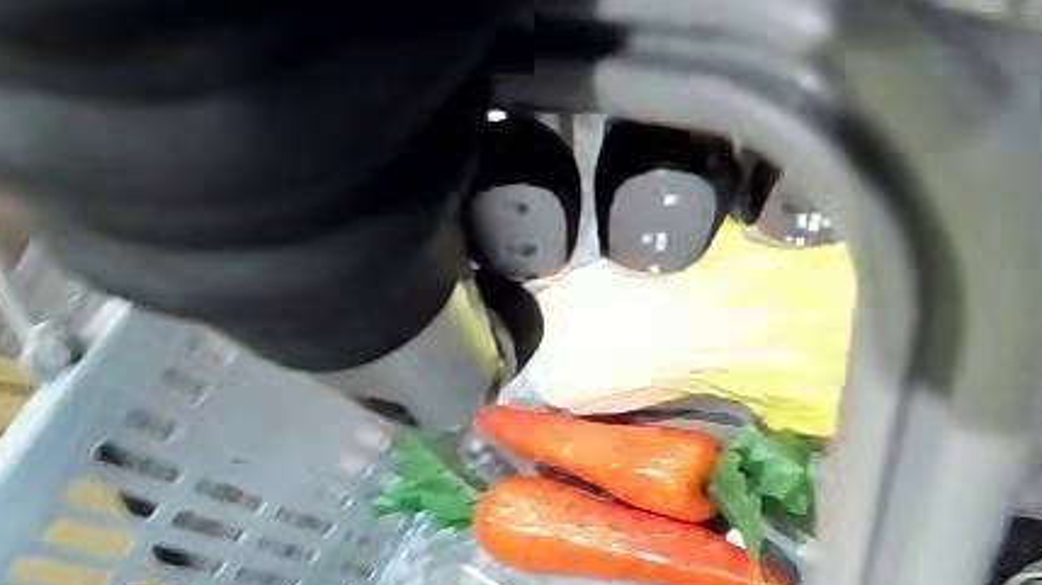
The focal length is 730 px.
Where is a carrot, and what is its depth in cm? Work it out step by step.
Location: (657, 469)
Endpoints: (511, 451), (709, 478)
Span in the image = sqrt((709 - 511)^2 + (478 - 451)^2) = 200 px
Physical span ≈ 8.8 cm
Depth = focal length * physical span / span in the image = 730 * 8.8 / 200 = 32.1 cm
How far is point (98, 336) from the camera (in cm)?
25.8
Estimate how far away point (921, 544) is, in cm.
7.2
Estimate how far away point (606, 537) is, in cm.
30.1
